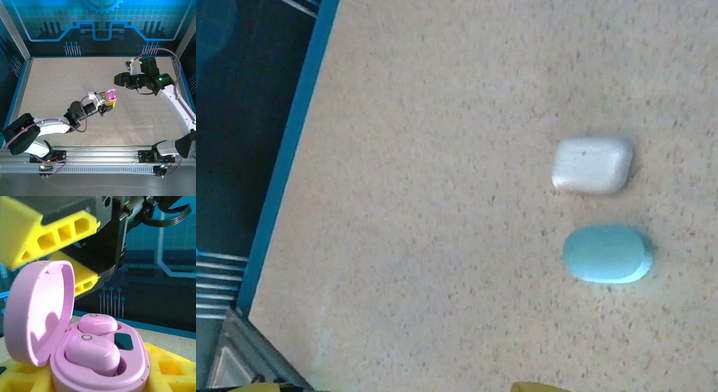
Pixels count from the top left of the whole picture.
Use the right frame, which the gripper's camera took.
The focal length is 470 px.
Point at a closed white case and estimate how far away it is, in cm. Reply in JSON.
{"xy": [592, 165], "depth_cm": 35.3}
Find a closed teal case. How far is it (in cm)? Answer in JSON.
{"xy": [607, 254], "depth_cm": 32.9}
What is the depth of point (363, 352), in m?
0.544
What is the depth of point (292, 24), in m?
0.756
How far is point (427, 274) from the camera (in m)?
0.489
